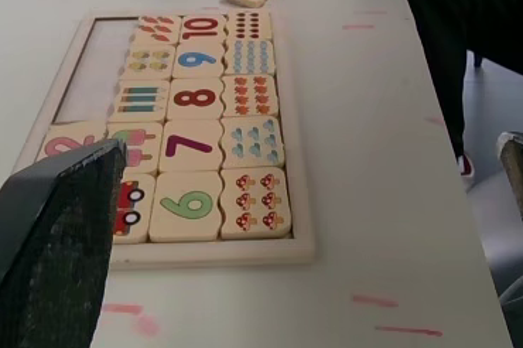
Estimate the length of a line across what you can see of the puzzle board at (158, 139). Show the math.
True size ≈ 13.0 cm
Opposite edges: (26, 143), (299, 135)
Apparent size = √((299 - 26)² + (143 - 135)²) = 273 px
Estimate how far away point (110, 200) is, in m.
0.095
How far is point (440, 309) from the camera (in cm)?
19.9
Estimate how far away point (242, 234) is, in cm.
22.2
